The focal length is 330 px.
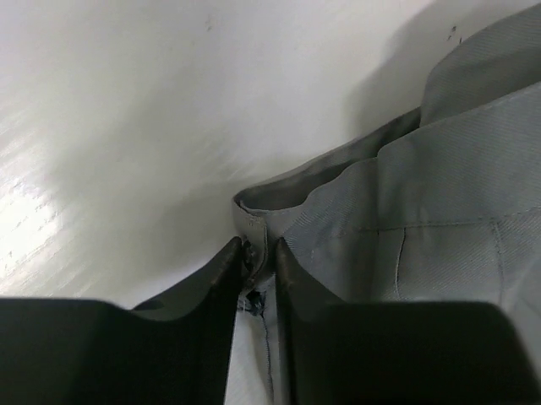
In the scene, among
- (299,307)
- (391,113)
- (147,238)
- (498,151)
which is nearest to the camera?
(299,307)

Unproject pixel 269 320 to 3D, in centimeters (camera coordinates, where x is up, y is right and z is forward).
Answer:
(-5.7, -0.1, 16.5)

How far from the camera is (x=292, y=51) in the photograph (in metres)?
0.158

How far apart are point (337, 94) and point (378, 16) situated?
0.048 metres

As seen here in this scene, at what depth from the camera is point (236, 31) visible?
5.66 inches

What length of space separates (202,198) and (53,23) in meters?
0.084

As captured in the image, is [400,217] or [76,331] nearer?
[76,331]

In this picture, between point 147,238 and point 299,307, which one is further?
point 147,238

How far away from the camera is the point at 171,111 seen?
13.8 cm

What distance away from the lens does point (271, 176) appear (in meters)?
0.165

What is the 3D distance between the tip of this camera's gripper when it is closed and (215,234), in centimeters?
2.2

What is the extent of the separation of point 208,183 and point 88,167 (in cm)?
4.9

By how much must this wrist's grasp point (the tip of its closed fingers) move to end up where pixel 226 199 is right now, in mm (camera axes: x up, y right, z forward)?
(20, -15, 7)

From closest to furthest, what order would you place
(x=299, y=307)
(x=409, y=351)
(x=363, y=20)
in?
1. (x=409, y=351)
2. (x=299, y=307)
3. (x=363, y=20)

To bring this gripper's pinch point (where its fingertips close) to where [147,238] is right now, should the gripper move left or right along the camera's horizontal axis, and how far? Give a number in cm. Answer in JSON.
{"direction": "left", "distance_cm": 4.7}

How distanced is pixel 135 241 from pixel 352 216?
0.354 ft

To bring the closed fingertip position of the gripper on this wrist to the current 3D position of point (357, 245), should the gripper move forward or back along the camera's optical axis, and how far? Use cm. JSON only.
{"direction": "forward", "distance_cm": 2.8}

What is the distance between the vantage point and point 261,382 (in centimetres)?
18.7

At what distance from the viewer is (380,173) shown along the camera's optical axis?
6.59 inches

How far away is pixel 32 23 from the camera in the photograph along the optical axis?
4.43 inches

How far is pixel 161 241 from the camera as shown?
0.481 ft

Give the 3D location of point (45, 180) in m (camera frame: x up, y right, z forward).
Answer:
(0.010, -0.084, 0.123)

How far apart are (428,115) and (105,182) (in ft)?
0.486

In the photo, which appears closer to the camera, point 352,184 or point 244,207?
point 244,207

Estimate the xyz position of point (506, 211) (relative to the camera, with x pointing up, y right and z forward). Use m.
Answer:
(-0.002, 0.085, 0.118)

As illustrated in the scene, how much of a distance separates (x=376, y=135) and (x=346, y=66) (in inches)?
1.63

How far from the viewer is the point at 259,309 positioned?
159 mm
